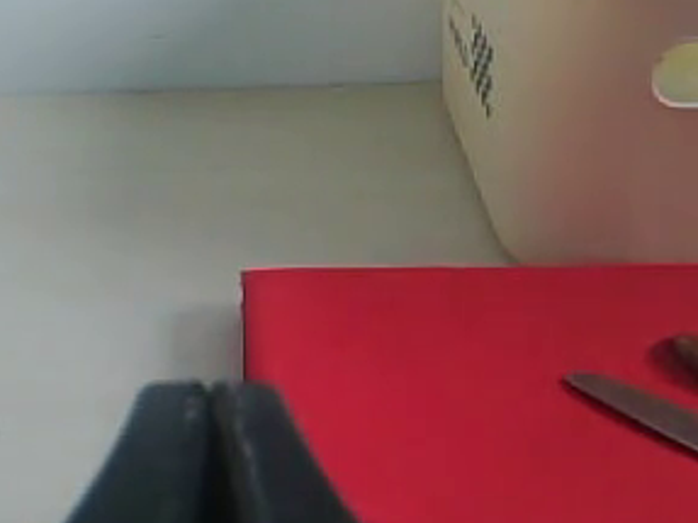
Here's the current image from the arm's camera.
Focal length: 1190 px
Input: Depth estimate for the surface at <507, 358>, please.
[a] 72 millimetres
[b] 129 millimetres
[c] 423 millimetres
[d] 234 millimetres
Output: c
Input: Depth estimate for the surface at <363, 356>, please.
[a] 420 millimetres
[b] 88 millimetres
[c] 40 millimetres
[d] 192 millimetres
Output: a
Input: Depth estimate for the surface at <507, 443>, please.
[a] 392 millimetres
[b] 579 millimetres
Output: a
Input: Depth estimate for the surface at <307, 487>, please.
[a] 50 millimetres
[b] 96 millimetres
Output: b
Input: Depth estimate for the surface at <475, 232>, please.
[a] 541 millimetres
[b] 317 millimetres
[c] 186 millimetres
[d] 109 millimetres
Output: a
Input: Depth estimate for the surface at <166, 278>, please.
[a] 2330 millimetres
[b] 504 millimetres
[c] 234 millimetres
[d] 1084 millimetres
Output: b
